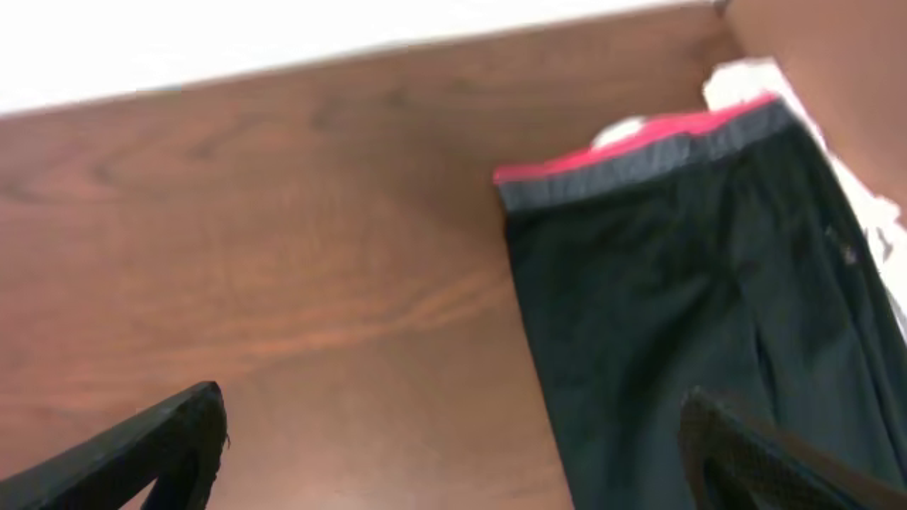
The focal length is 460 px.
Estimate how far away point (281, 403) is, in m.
0.416
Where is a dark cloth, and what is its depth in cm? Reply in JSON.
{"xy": [697, 276], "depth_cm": 45.9}
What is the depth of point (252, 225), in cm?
47.6
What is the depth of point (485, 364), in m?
0.438
